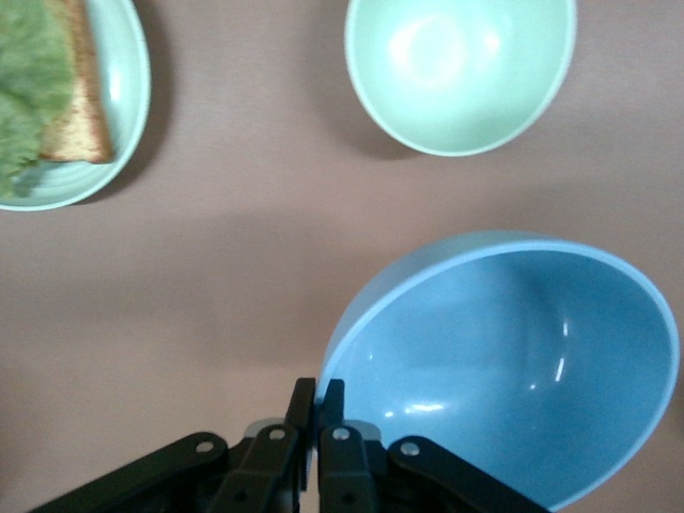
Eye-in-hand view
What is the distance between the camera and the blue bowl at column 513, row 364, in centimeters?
Estimated at 20.1 centimeters.
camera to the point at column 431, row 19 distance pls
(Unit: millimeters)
Estimated at 279 millimeters.
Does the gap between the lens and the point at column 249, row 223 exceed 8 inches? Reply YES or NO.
YES
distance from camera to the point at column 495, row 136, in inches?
The camera is 10.7 inches from the point at column 495, row 136.
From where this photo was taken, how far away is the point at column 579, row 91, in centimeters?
Maybe 30.7 centimeters.
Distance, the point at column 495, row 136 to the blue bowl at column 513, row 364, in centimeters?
approx 15.2 centimeters
